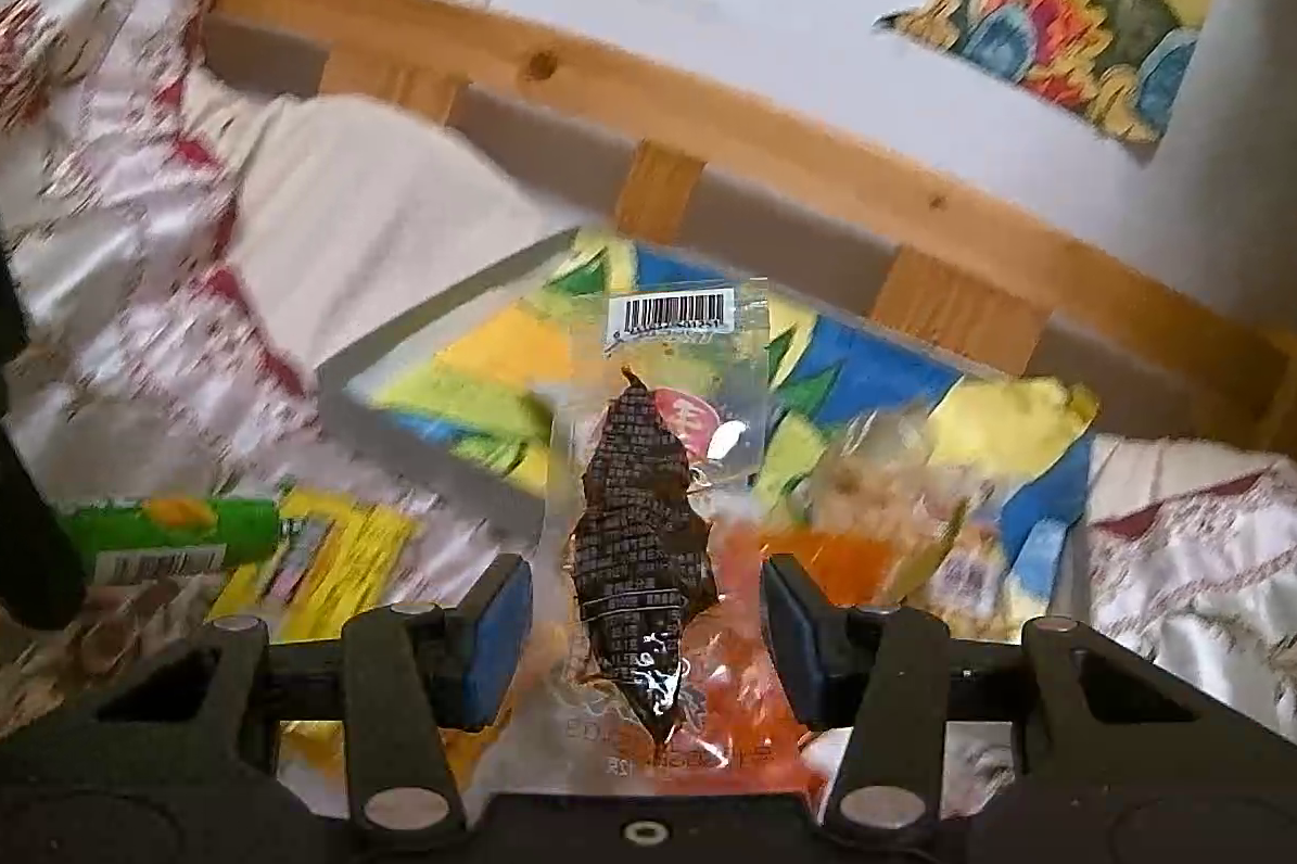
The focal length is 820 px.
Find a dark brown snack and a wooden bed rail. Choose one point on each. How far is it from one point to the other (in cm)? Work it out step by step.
Dark brown snack: pixel (644, 533), depth ≈ 14.5 cm
Wooden bed rail: pixel (638, 88), depth ≈ 51.4 cm
Offset in the image plane ≈ 22.1 cm
Depth offset = 51.4 - 14.5 = 36.9 cm
Total distance = √(offset in the image plane² + depth offset²) = √(22.1² + 36.9²) = 43.0 cm
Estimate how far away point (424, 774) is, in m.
0.06
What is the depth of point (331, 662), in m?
0.09
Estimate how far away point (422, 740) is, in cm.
6.6
